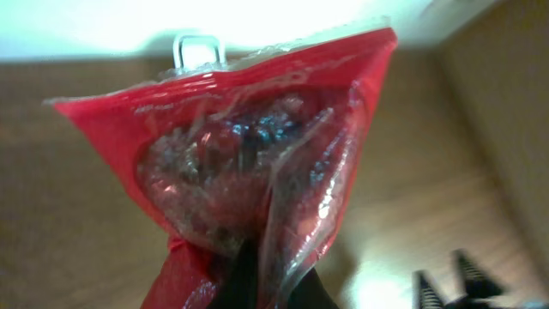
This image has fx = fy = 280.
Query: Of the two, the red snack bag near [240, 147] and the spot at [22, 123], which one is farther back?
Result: spot at [22, 123]
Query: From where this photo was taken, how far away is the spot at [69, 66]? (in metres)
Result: 0.495
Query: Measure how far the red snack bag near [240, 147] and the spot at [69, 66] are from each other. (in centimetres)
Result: 54.3
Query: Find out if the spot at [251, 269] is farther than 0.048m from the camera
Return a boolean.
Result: true
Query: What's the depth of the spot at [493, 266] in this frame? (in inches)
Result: 27.7
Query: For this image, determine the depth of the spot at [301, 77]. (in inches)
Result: 4.9
